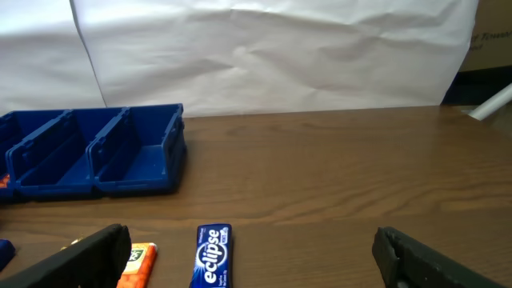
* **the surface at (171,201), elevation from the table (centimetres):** 0.0
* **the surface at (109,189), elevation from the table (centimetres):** 2.7
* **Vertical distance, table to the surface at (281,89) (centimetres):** 5.9
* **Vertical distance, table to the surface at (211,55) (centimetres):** 14.0
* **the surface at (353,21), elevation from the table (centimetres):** 19.6
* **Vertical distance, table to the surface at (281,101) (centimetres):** 3.0
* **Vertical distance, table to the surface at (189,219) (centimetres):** 0.0
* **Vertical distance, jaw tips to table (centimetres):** 17.3
